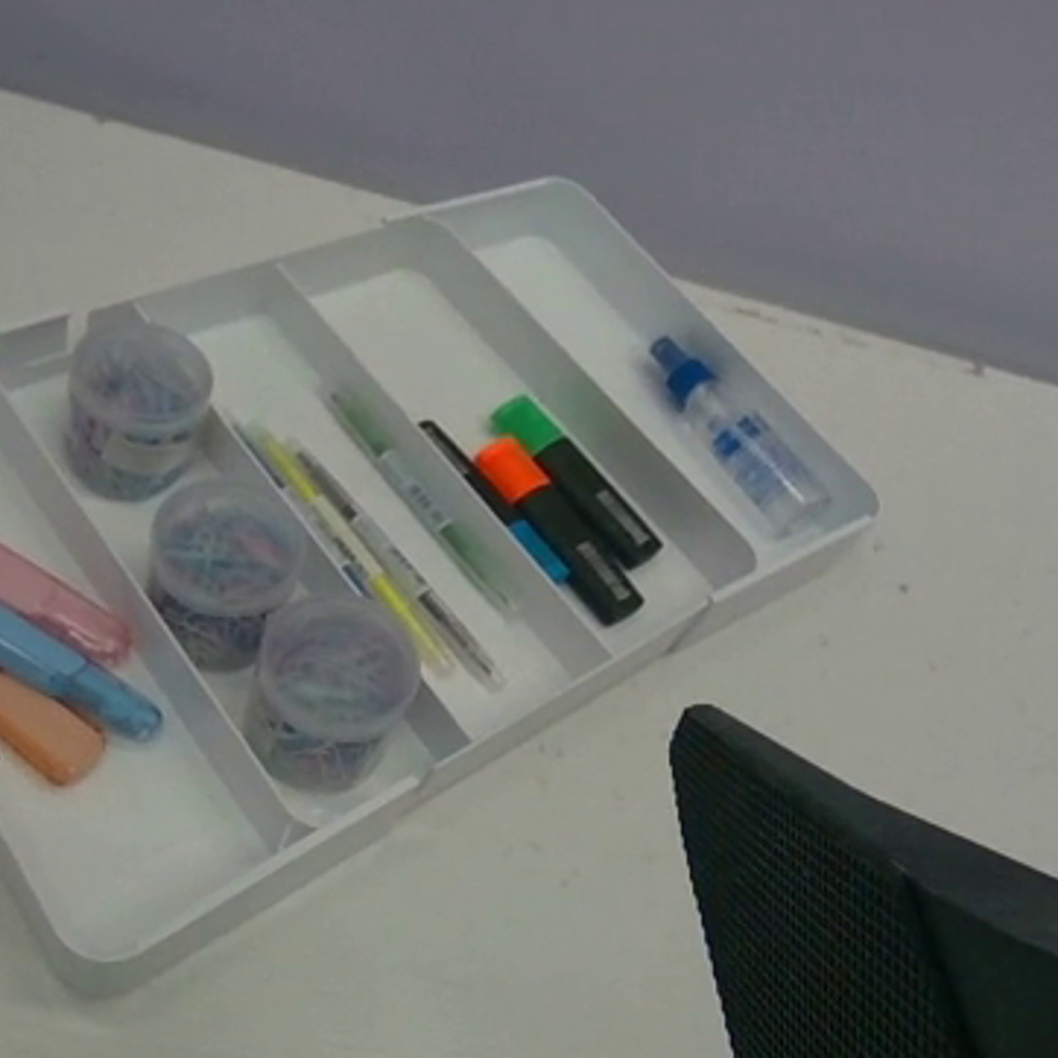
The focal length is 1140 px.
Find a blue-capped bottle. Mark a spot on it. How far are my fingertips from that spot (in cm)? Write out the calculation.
Where the fingertips would meet: pixel (317, 787), depth ≈ 14.8 cm
Blue-capped bottle: pixel (743, 442), depth ≈ 60.2 cm
Ahead = object depth − fingertip depth = 60.2 − 14.8 = 45.4 cm
Right of the fingertips ≈ 20.0 cm
Down from the fingertips ≈ -10.7 cm
Total distance = √(ahead² + right² + down²) = √(45.4² + 20.0² + (-10.7)²) = 50.8 cm
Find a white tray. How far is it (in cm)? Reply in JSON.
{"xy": [483, 299], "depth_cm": 61.4}
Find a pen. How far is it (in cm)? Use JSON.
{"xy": [346, 407], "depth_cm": 55.9}
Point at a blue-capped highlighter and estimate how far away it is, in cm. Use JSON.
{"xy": [1, 635], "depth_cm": 42.9}
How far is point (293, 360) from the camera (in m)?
0.576
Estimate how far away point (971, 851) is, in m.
0.098
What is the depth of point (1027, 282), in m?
0.716
